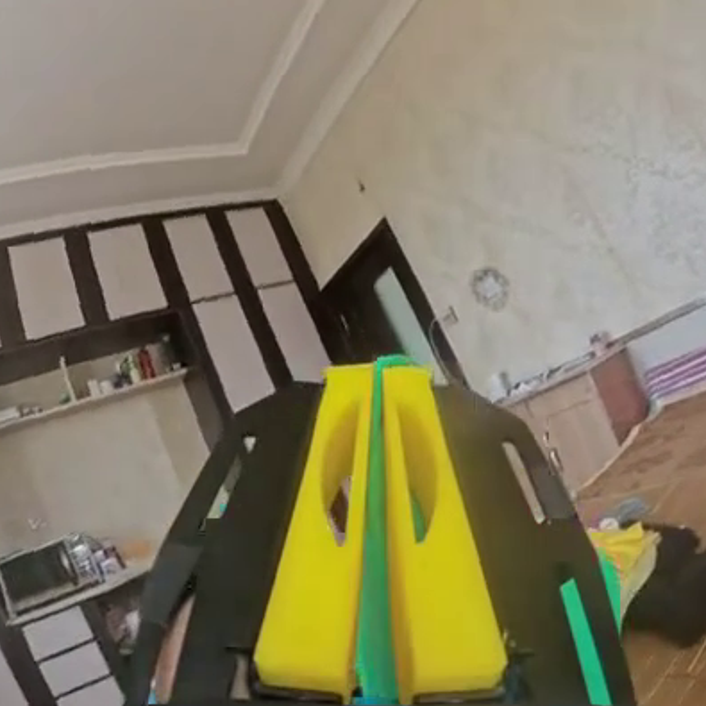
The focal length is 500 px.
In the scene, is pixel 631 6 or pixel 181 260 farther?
pixel 181 260

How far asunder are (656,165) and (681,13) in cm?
67.2

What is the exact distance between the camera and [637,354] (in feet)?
6.871

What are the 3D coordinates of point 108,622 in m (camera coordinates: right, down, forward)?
(-1.549, 1.651, 2.651)

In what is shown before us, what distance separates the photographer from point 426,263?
3.099 metres

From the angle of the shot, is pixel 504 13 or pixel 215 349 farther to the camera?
pixel 215 349

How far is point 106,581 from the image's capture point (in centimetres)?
266.9

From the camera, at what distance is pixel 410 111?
9.455 ft

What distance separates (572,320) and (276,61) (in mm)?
2370

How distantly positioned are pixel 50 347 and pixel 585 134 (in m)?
3.388

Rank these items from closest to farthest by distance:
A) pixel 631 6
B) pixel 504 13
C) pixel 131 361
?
pixel 631 6 → pixel 504 13 → pixel 131 361

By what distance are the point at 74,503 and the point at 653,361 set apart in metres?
3.583

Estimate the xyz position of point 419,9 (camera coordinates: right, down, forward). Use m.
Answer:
(0.368, -2.068, 2.609)

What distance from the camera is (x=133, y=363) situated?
350.3cm

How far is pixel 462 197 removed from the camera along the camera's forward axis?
2.743 m

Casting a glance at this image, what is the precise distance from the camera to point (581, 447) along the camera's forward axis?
6.548 feet

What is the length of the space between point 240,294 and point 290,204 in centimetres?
99.3

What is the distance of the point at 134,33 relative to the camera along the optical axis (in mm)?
2191

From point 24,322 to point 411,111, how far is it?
2836 millimetres

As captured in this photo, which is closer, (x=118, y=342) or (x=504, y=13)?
(x=504, y=13)

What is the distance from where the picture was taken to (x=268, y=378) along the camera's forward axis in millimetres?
3601

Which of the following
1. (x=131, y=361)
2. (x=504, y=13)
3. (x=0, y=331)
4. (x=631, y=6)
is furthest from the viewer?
(x=131, y=361)

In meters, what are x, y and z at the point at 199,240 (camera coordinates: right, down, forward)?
(-1.187, -0.865, 3.722)
